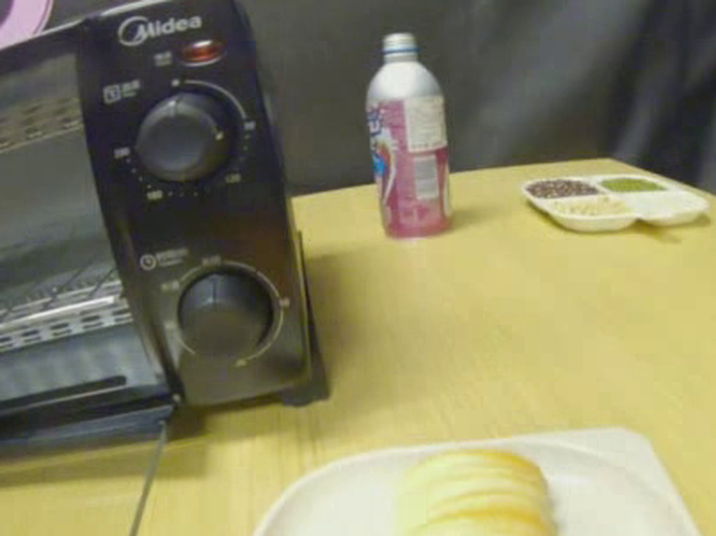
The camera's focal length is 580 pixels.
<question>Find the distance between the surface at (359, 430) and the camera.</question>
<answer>9.4 inches</answer>
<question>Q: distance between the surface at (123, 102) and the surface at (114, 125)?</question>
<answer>0.4 inches</answer>
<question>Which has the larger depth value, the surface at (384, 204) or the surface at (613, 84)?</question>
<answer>the surface at (613, 84)</answer>
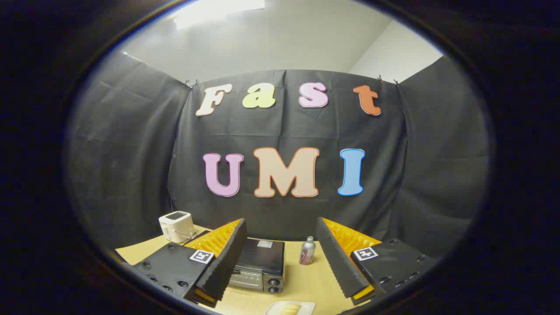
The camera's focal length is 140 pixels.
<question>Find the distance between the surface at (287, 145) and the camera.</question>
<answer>30.1 inches</answer>
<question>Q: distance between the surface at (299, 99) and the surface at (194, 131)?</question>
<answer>30.1 inches</answer>
